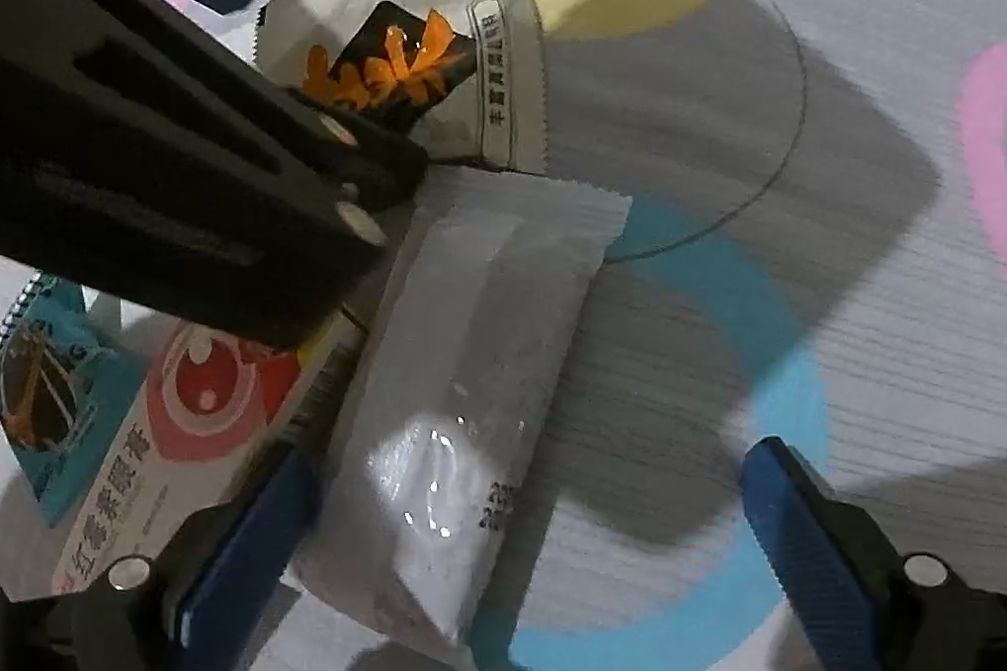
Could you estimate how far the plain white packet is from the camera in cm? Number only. 12.0
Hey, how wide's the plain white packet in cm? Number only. 3.7
